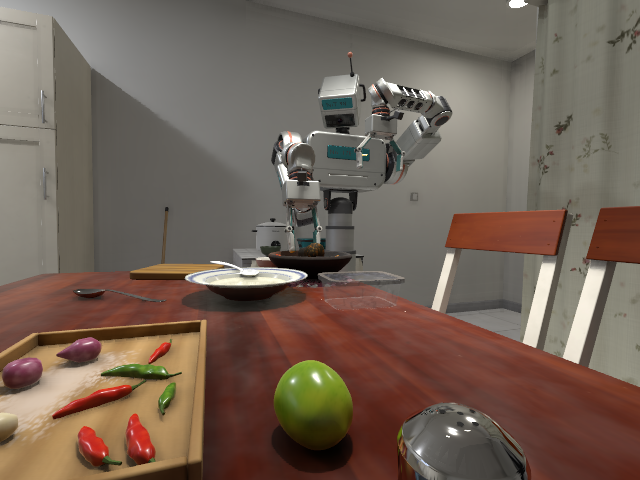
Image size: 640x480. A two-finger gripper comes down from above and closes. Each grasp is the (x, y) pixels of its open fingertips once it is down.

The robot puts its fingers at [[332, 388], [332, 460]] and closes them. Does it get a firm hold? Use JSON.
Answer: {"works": true}

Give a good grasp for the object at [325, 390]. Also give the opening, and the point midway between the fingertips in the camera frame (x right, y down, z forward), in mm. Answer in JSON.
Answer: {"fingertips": [[270, 394], [364, 450]], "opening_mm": 84, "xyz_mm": [-6, 114, 206]}

